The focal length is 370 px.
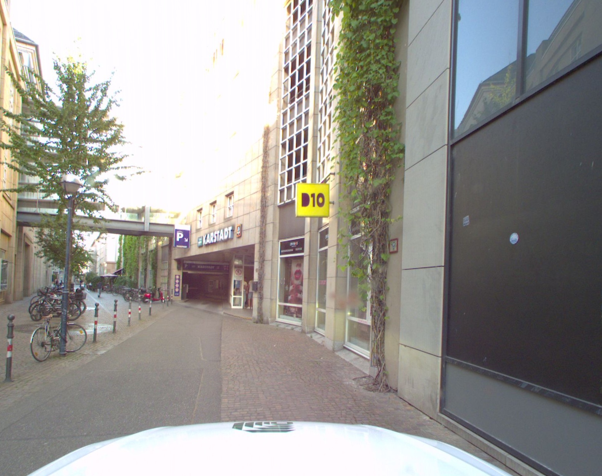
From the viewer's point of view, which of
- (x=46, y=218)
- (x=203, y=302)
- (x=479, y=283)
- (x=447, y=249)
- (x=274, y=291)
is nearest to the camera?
(x=479, y=283)

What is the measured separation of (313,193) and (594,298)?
23.4 ft

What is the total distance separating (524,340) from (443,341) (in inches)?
44.1

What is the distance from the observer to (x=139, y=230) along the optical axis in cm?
2389

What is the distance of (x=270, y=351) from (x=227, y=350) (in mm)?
993

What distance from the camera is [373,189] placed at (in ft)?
20.2

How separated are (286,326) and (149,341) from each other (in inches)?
204

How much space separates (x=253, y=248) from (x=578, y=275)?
49.8 feet

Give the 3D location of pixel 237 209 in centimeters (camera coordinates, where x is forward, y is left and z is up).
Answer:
(1773, 314, 134)

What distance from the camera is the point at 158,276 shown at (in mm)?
31744

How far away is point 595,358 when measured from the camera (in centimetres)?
257

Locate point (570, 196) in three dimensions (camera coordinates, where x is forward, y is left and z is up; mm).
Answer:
(2949, -1890, 271)

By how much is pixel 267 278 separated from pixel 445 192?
35.4ft

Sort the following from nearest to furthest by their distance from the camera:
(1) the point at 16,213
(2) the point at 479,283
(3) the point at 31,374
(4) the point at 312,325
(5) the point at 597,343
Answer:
1. (5) the point at 597,343
2. (2) the point at 479,283
3. (3) the point at 31,374
4. (4) the point at 312,325
5. (1) the point at 16,213

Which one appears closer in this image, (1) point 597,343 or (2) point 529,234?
(1) point 597,343

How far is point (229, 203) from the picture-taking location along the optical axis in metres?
19.3

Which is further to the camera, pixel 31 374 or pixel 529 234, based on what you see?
pixel 31 374

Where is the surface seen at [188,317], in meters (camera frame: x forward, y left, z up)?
(15.90, 5.12, -3.52)

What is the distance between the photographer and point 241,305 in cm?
2070

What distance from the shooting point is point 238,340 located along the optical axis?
9.88 metres

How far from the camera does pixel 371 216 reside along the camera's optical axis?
6071 millimetres

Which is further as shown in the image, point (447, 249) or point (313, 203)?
point (313, 203)

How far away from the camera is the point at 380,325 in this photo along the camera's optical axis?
5890 mm
